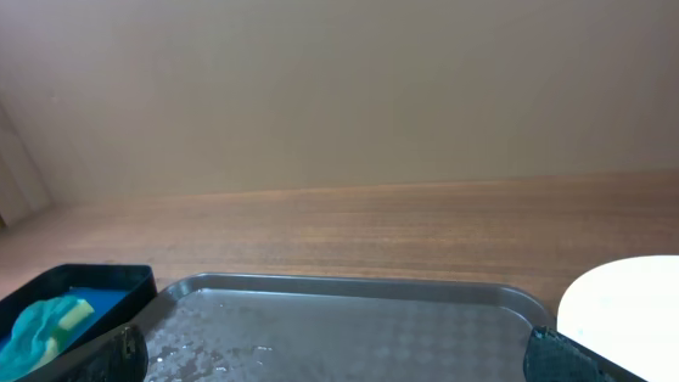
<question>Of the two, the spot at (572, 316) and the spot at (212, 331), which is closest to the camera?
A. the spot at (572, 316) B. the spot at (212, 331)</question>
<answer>A. the spot at (572, 316)</answer>
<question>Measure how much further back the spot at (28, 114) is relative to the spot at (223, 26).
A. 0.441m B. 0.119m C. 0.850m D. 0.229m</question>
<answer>D. 0.229m</answer>
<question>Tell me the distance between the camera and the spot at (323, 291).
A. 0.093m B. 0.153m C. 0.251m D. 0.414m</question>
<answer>D. 0.414m</answer>
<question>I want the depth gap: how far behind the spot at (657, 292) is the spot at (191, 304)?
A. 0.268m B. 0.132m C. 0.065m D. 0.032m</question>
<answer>B. 0.132m</answer>
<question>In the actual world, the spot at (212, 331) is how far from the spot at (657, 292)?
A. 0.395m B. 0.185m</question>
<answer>A. 0.395m</answer>
